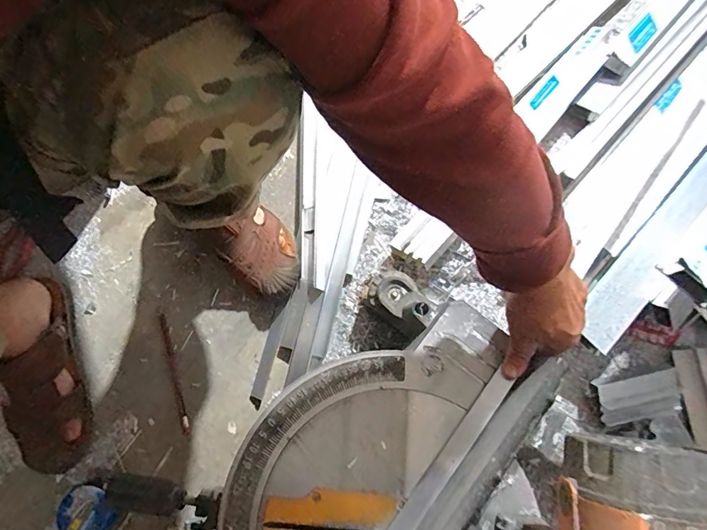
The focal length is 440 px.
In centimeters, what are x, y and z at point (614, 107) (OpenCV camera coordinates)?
(39.6, -24.1, 72.4)

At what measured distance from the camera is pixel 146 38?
0.608 ft

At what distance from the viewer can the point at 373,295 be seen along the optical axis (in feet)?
1.945

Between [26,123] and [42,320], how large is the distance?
39.9 cm

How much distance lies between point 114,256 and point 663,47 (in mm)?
901

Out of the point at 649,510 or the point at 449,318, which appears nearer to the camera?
the point at 649,510

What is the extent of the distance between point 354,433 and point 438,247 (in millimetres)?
313

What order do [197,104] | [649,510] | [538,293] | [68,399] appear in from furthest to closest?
1. [68,399]
2. [538,293]
3. [649,510]
4. [197,104]

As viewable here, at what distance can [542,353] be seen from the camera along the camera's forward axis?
493 millimetres

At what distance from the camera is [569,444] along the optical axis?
0.337 m

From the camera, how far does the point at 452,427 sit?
49.4cm

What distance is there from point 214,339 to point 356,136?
0.449 metres

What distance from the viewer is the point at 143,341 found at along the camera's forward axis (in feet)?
2.026

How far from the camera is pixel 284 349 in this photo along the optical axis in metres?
0.624

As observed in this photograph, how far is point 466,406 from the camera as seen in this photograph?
19.65 inches

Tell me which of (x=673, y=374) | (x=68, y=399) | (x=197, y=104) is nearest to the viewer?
(x=197, y=104)

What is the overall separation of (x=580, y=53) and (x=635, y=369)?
466 millimetres

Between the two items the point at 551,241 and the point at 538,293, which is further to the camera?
the point at 538,293

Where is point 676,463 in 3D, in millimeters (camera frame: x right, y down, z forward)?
(200, 124, 299)

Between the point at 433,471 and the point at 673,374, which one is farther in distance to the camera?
the point at 673,374

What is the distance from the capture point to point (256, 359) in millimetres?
630

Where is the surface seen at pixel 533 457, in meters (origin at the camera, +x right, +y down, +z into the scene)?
(0.210, 0.226, 0.546)

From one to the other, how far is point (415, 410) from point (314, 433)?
113 mm
